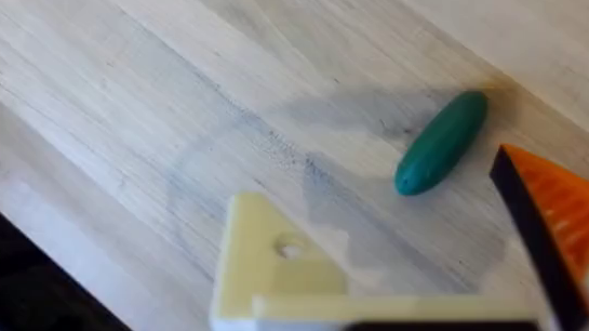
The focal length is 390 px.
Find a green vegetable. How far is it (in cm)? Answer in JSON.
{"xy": [442, 141], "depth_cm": 27.3}
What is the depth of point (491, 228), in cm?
29.8
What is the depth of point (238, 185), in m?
0.33
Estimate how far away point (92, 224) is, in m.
0.35
